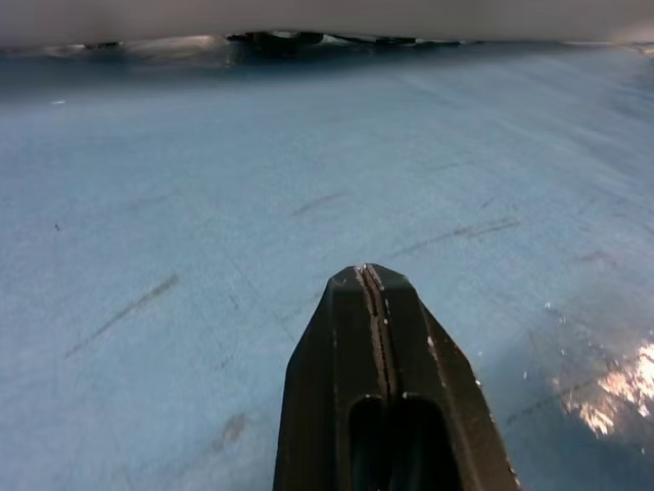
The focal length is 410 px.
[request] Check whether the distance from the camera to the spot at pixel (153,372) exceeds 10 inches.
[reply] no
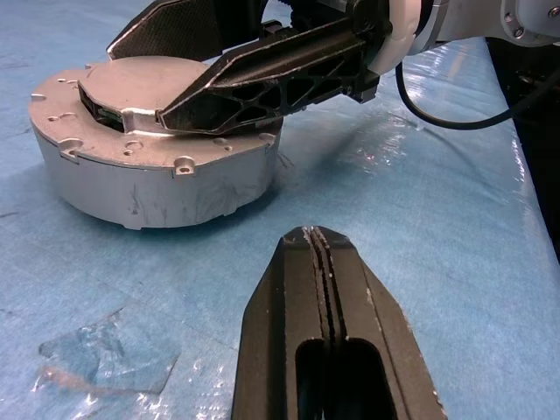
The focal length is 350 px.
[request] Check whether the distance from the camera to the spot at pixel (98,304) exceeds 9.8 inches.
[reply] no
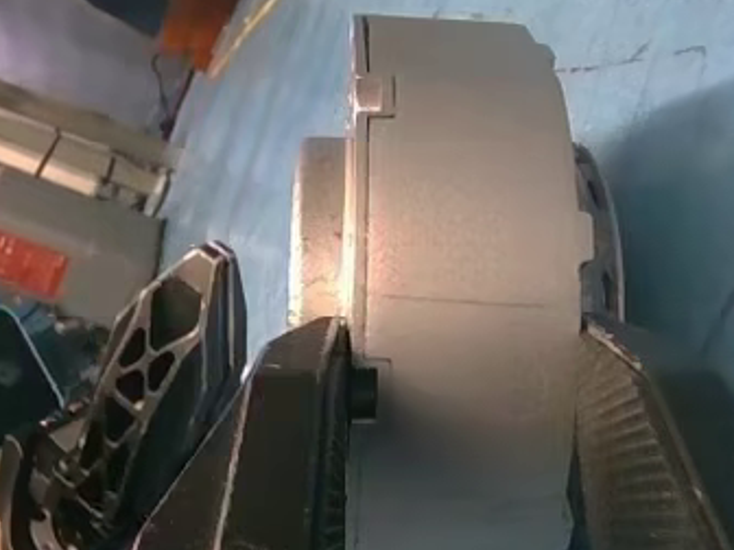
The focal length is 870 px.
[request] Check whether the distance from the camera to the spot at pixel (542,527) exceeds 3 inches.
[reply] yes
